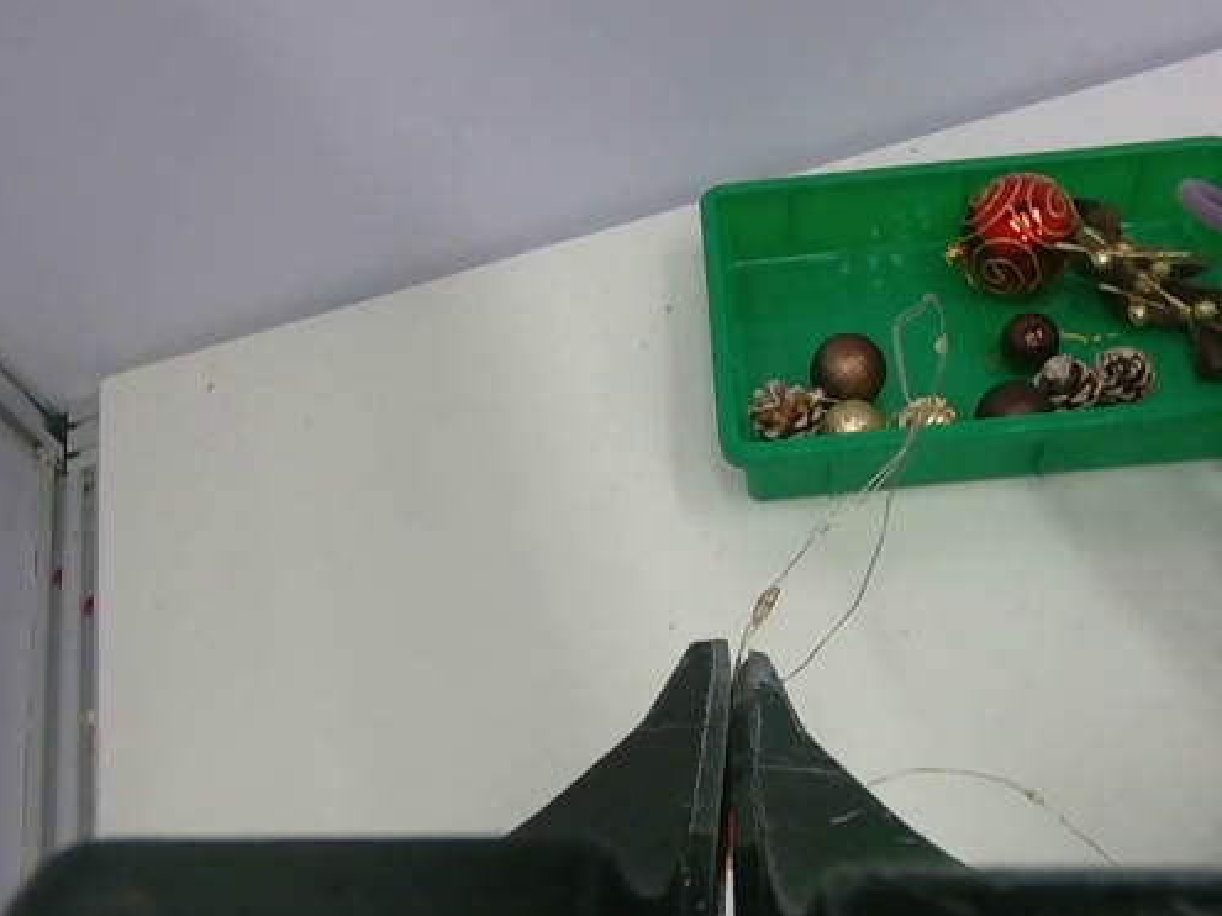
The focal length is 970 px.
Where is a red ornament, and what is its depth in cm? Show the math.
Pixel: (1008, 253)
Opposite edges: (990, 293), (1043, 179)
Apparent span = sqrt((1043 - 990)^2 + (293 - 179)^2) = 126 px
Real span ≈ 7.8 cm
Depth = focal length * real span / apparent span = 970 * 7.8 / 126 = 60.0 cm
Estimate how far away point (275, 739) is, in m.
0.527
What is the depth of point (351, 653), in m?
0.555
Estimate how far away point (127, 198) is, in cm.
61.2
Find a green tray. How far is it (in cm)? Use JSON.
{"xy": [810, 255], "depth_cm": 70.5}
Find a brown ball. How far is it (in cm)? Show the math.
Pixel: (847, 364)
Opposite edges: (810, 367), (885, 367)
Apparent span = 885 - 810 = 75 px
Real span ≈ 4.6 cm
Depth = focal length * real span / apparent span = 970 * 4.6 / 75 = 59.5 cm
